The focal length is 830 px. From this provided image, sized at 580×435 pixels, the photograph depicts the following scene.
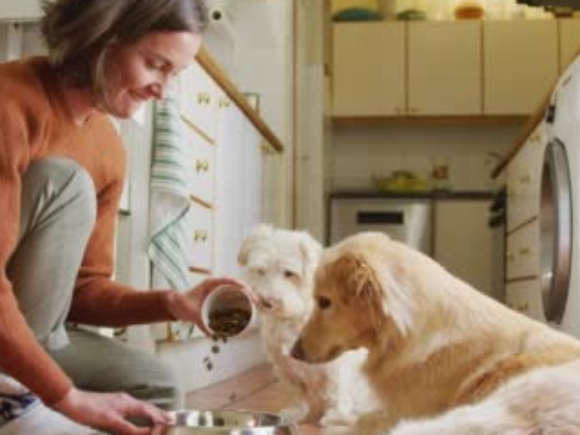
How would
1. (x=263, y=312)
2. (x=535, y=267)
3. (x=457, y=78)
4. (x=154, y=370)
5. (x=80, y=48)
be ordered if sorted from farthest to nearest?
(x=457, y=78), (x=535, y=267), (x=263, y=312), (x=154, y=370), (x=80, y=48)

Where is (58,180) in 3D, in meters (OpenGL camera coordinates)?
(-0.47, 0.08, -1.71)

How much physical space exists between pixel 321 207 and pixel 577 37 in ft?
8.99

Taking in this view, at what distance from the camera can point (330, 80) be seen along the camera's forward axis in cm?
737

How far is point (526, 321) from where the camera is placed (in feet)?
5.86

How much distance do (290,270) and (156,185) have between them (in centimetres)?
54

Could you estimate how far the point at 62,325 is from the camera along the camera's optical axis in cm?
191

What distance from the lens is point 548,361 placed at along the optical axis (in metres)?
1.58

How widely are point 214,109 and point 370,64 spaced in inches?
156

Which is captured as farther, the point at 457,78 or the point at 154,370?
the point at 457,78

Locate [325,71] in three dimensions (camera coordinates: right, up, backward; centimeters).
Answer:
(30, 123, -709)

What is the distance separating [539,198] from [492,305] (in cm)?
246

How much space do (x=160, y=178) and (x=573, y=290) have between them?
5.56 feet

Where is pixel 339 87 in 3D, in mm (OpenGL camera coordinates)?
(436, 1135, -7347)

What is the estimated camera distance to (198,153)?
341 cm

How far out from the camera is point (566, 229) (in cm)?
340

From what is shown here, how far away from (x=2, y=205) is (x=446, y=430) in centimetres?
87

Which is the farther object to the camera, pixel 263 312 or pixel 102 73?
pixel 263 312

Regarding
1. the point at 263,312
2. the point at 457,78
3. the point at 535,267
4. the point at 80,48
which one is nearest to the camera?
the point at 80,48

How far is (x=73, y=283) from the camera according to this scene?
1822 millimetres

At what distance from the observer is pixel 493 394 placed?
1.51 metres

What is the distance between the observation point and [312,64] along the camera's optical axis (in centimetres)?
673

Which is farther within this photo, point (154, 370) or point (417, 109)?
point (417, 109)
